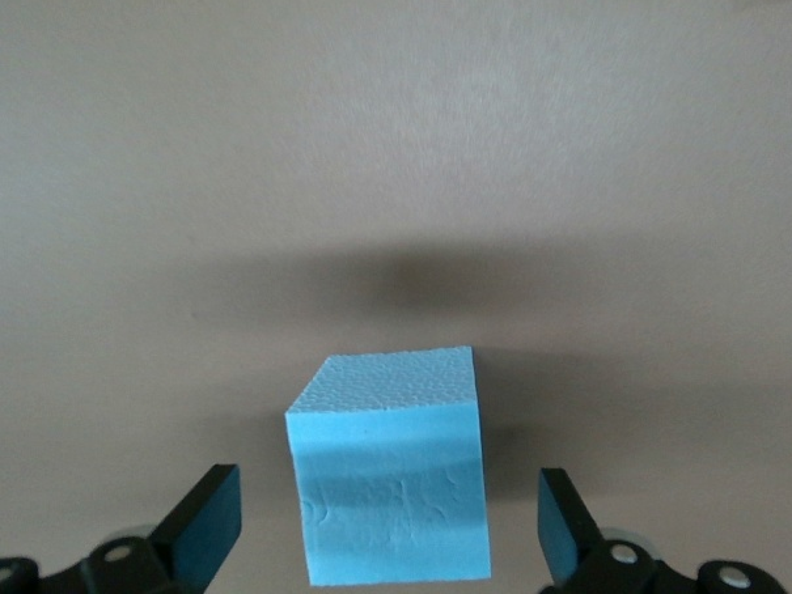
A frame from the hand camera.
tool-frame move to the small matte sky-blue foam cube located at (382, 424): 0.1 cm left, then 2.3 cm up, then 1.3 cm back.
